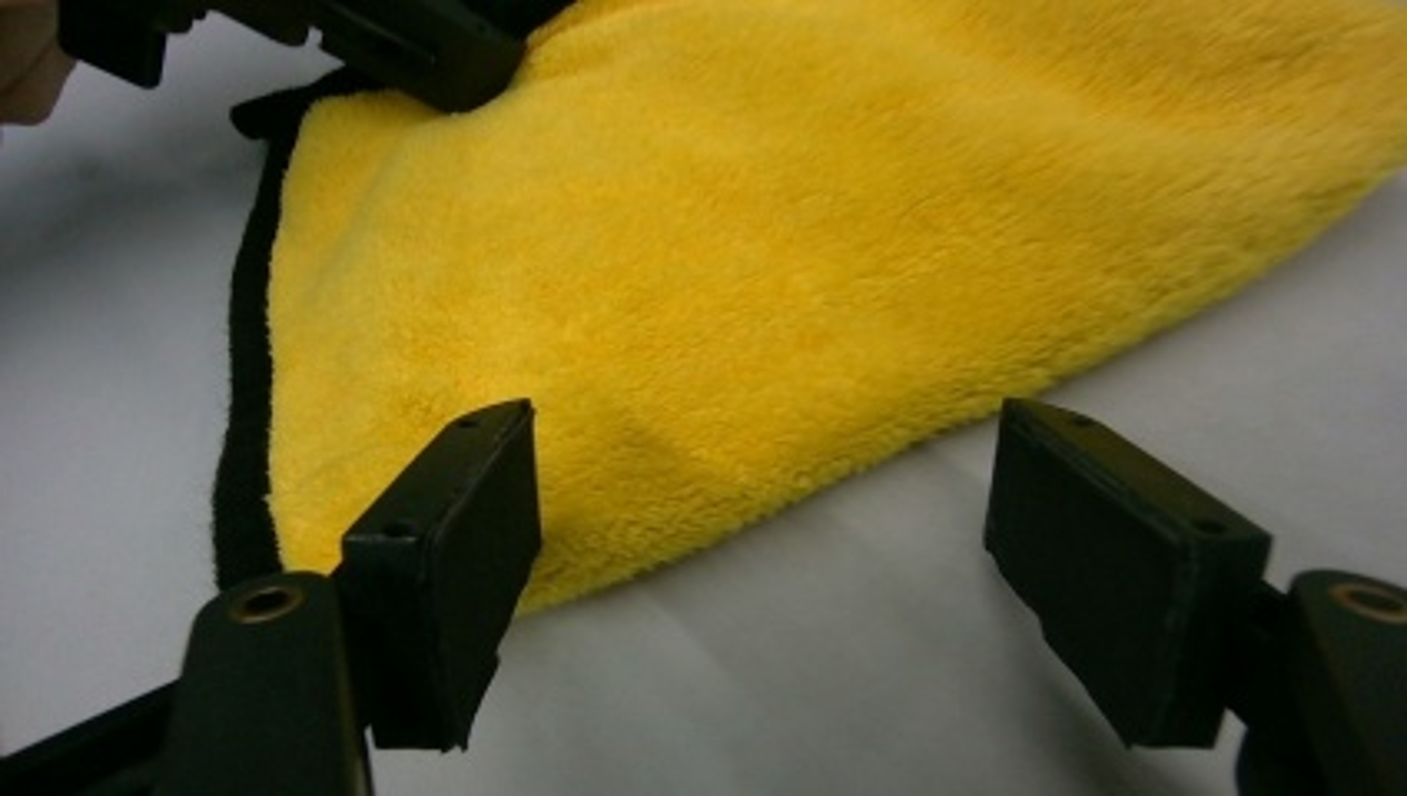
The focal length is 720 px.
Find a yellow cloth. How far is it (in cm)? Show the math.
Position in the image: (798, 223)
Edges: (270, 303), (1206, 303)
Size in pixels = 1206 − 270 = 936 px
True size ≈ 18.3 cm
Depth = focal length × true size ÷ size in pixels = 720 × 18.3 ÷ 936 = 14.1 cm
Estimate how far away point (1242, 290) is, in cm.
12.3
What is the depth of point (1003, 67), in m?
0.134
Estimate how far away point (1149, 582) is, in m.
0.063
